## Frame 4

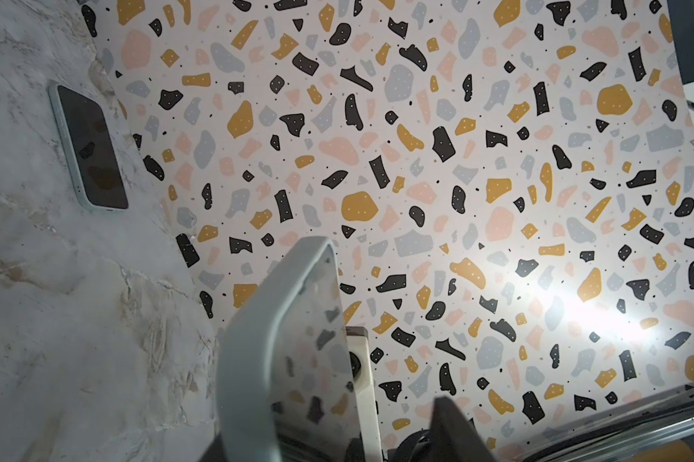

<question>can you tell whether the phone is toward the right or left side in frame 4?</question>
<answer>Left.</answer>
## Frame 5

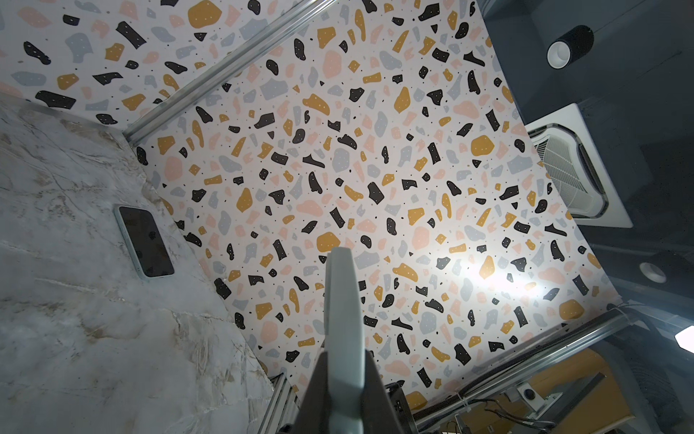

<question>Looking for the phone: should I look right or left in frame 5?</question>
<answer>Left.</answer>
